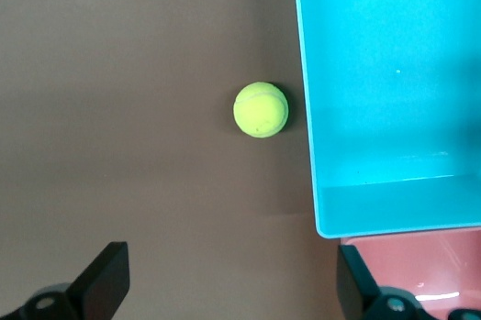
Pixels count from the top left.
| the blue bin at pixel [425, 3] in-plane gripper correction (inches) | 8.3 to the right, 6.7 up |
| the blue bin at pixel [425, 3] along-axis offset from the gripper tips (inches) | 10.7 |
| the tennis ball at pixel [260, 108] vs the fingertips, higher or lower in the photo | higher |
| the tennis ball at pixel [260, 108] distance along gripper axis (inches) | 10.3 |
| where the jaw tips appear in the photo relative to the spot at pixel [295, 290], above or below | above |
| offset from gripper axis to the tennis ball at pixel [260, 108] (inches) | 0.6 to the right, 1.9 up |
